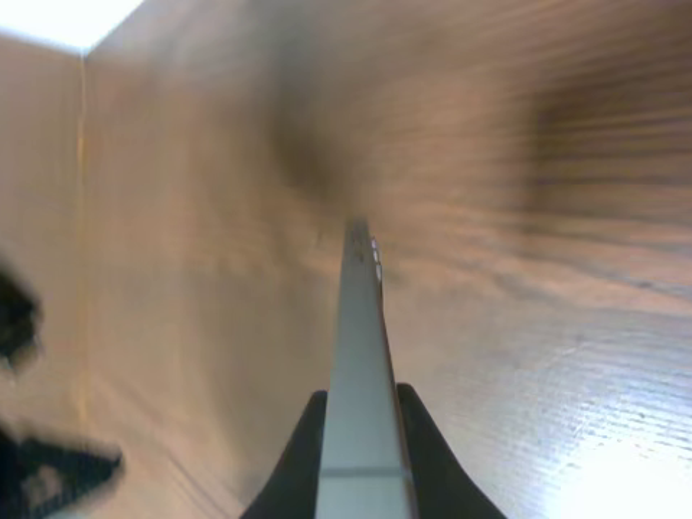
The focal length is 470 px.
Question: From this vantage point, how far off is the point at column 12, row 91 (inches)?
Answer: 28.8 in

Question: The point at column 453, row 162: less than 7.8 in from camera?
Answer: nope

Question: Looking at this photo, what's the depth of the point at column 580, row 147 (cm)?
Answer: 22.9 cm

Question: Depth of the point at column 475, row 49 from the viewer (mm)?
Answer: 268 mm

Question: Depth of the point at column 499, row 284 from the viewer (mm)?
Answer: 260 mm

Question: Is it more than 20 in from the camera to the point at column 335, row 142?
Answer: nope

